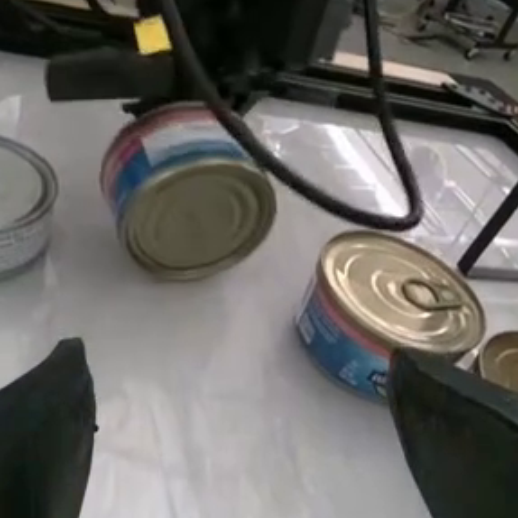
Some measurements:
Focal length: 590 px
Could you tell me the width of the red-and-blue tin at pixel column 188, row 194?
7.3 cm
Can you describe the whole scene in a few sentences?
Several metal cans, some with blue and red labels, sit on a shiny white surface, with one tipped so its end faces the camera. Dark gripper fingers reach in from the lower corners, and a black cable loops down from equipment at the top. A dark frame and part of a room are visible behind.
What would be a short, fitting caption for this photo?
Tin cans on a white surface
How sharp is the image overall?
Soft and slightly blurry
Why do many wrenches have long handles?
A longer handle gives more leverage, so it takes less force to turn a tight bolt.
